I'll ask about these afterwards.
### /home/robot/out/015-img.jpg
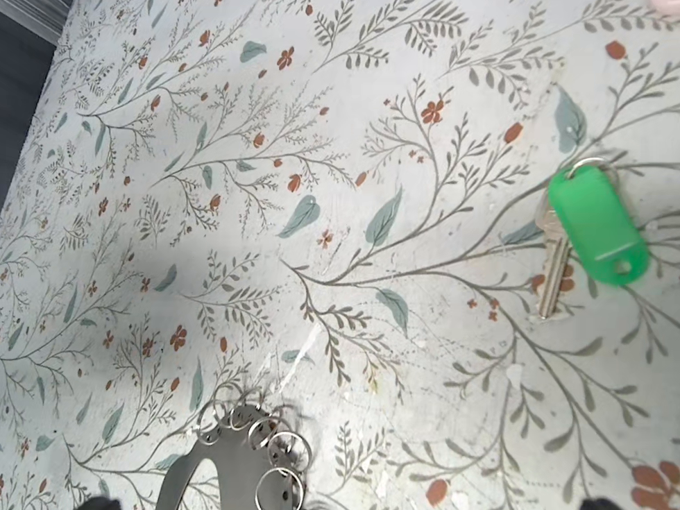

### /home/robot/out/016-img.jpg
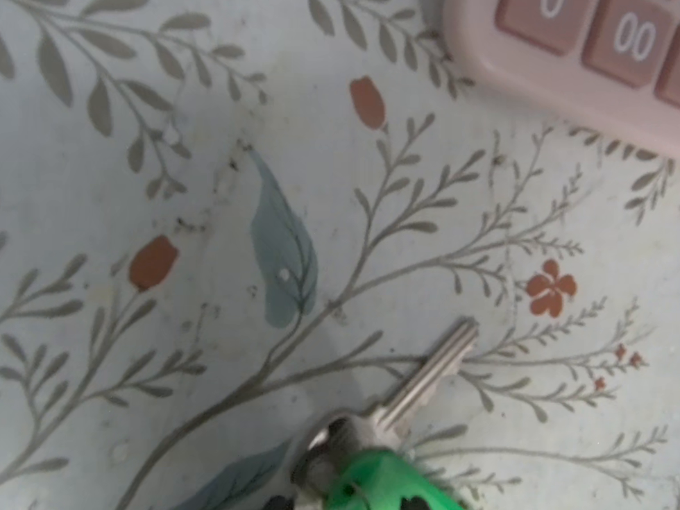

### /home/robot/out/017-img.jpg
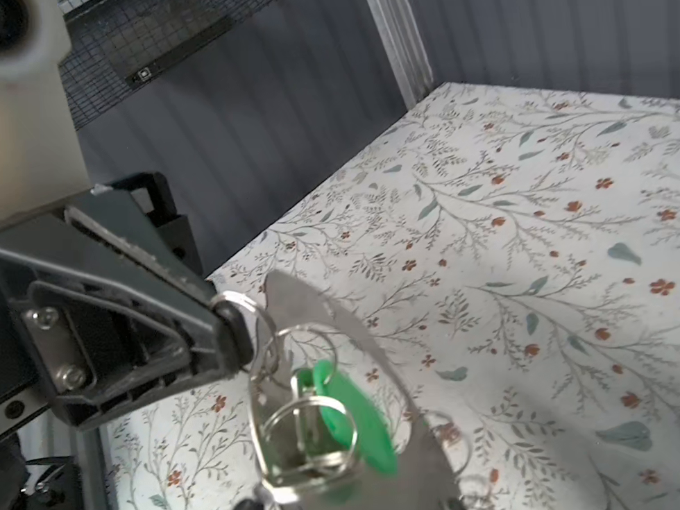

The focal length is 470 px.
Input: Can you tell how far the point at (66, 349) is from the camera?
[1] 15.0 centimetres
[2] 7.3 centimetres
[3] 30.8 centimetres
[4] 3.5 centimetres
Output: 1
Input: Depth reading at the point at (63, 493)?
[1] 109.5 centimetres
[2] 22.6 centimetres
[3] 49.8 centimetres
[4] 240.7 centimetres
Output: 3
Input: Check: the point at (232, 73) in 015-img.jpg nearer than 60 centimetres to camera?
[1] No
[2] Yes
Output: 2
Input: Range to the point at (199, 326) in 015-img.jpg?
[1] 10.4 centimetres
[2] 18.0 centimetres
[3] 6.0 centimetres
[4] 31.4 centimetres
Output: 4
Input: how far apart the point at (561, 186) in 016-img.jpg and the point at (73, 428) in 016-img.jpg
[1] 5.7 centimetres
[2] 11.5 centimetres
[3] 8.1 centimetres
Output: 2
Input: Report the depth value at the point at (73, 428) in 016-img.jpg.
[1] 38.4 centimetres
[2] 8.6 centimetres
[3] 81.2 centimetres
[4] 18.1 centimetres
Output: 2
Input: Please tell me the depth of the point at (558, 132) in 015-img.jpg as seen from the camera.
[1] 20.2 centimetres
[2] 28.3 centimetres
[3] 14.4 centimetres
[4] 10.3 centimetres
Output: 1
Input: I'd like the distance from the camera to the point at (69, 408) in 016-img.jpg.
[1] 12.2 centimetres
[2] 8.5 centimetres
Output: 2
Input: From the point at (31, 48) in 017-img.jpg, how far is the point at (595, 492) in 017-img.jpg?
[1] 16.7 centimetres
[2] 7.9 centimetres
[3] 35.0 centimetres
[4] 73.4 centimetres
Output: 3
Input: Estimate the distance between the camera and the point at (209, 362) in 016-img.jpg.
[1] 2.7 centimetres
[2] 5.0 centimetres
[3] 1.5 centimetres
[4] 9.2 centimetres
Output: 4
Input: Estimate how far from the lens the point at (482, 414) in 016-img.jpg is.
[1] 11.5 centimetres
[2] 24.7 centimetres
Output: 1
